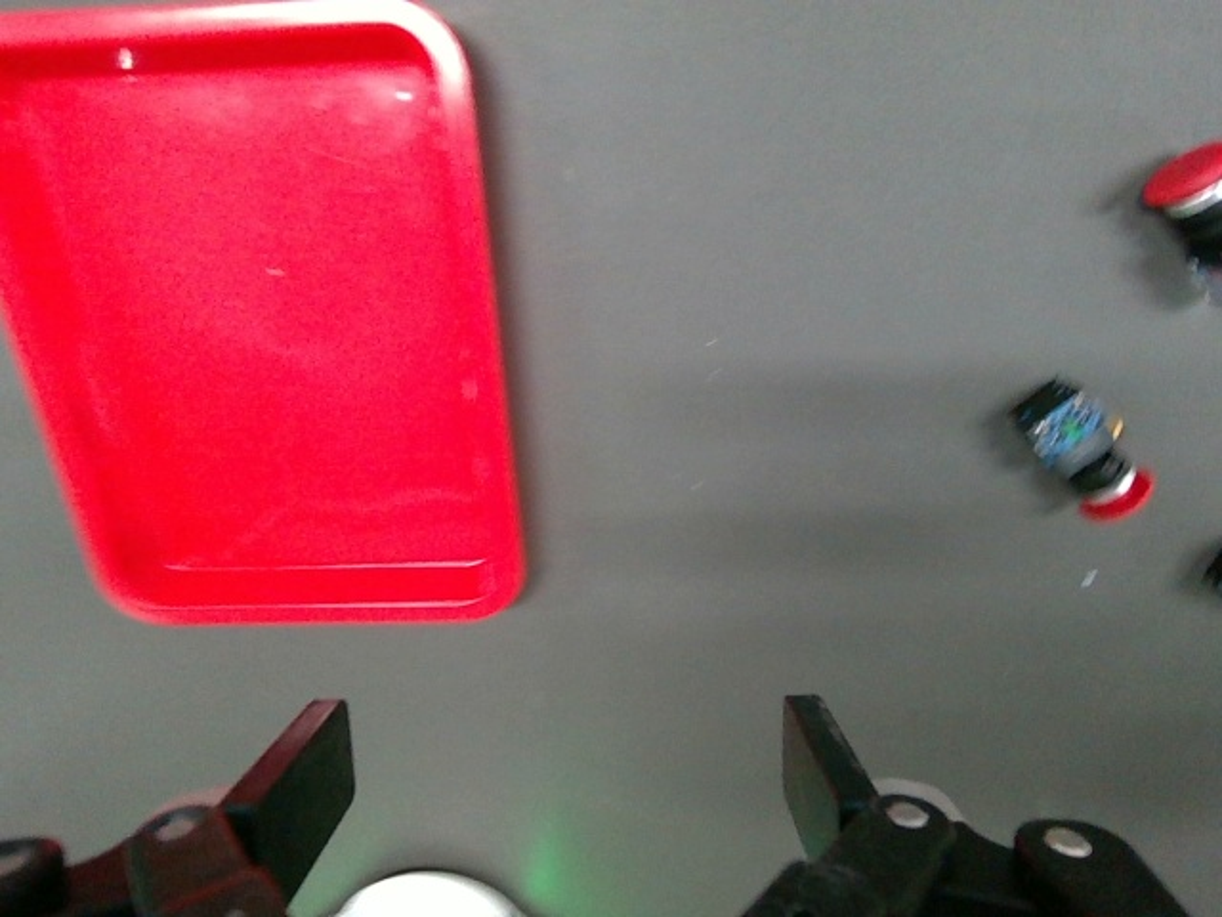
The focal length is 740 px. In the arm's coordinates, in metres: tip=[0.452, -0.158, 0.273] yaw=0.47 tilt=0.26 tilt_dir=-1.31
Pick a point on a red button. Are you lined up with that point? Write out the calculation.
Red button: at (1087, 446)
Going straight down, the gripper lands at: (624, 411)
Gap right in the picture ≈ 0.254 m
Gap up in the picture ≈ -0.016 m
Picture right, in the arm's axes = (cos(yaw), sin(yaw)) = (cos(0.47), sin(0.47)) = (0.892, 0.453)
Picture up, in the arm's axes = (-sin(yaw), cos(yaw)) = (-0.453, 0.892)
Move = gap right * picture right + gap up * picture up = 0.254 * (0.892, 0.453) + (-0.016) * (-0.453, 0.892) = (0.234, 0.101) m
Target = tip + move = (0.452, -0.158) + (0.234, 0.101) = (0.686, -0.057) m
Length of the move = sqrt(0.234^2 + 0.101^2) = 0.255 m
Lined up (within 0.02 m)? 0.255 >= 0.02, so no
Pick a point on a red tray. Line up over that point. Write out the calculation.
Red tray: at (270, 325)
Going straight down, the gripper lands at: (624, 411)
Gap right in the picture ≈ -0.200 m
Gap up in the picture ≈ 0.054 m
Picture right, in the arm's axes = (cos(yaw), sin(yaw)) = (cos(0.47), sin(0.47)) = (0.892, 0.453)
Picture up, in the arm's axes = (-sin(yaw), cos(yaw)) = (-0.453, 0.892)
Move = gap right * picture right + gap up * picture up = -0.200 * (0.892, 0.453) + 0.054 * (-0.453, 0.892) = (-0.203, -0.042) m
Target = tip + move = (0.452, -0.158) + (-0.203, -0.042) = (0.249, -0.200) m
Length of the move = sqrt((-0.203)^2 + (-0.042)^2) = 0.207 m
Lined up before the move (within 0.02 m)? 0.207 >= 0.02, so no
